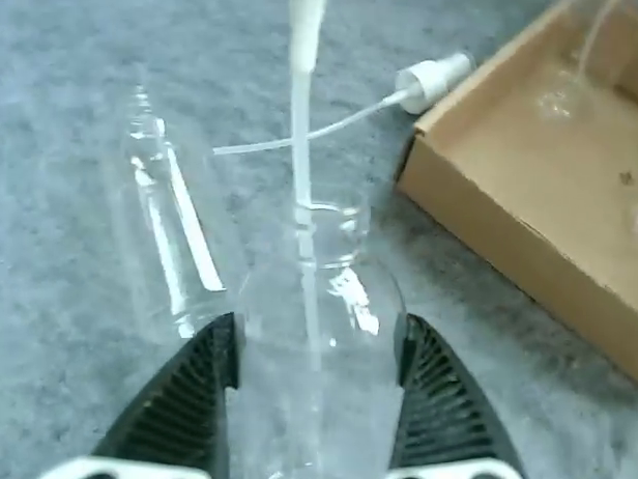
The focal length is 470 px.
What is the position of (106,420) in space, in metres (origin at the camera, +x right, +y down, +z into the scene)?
(-0.075, 0.064, 0.168)

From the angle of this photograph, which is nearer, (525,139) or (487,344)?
(487,344)

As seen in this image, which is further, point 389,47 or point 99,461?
point 389,47

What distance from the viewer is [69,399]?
0.558 feet

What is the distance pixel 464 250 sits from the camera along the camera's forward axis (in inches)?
8.24

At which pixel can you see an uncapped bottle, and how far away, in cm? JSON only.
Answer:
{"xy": [165, 228], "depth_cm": 20.4}

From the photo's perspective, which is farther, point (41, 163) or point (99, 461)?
point (41, 163)

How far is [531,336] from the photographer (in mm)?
193

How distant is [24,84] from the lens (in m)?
0.23

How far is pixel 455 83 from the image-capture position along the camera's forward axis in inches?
9.40

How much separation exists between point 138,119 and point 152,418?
17.9 cm

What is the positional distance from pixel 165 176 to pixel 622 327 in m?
0.20

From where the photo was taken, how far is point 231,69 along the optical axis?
0.815 feet

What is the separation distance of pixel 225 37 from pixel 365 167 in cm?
11.0

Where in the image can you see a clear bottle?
(316, 321)

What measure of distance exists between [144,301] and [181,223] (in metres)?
0.04

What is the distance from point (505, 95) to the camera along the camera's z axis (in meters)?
0.25

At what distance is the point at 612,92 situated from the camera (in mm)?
260

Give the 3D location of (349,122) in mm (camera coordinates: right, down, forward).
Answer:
(16, -60, 238)
